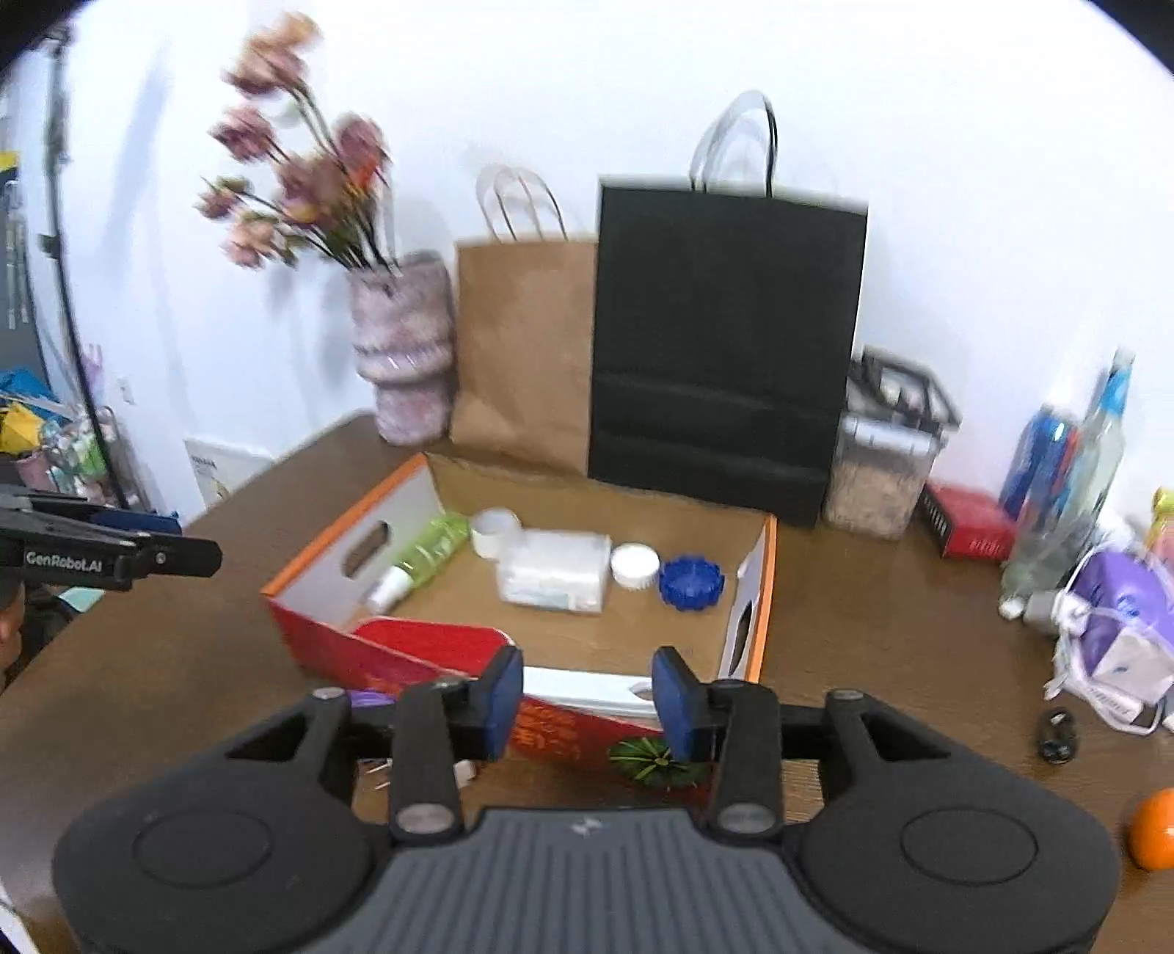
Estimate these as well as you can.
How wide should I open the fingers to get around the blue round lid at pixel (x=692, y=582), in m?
Approximately 0.06m.
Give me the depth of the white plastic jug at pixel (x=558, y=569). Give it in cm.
Approximately 42cm.
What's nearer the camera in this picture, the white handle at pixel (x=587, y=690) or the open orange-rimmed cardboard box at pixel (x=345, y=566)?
The white handle.
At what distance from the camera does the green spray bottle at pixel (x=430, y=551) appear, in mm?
Approximately 461mm.
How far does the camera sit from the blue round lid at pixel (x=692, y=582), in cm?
Approximately 43cm.
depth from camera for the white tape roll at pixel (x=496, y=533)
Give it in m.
Approximately 0.48m.
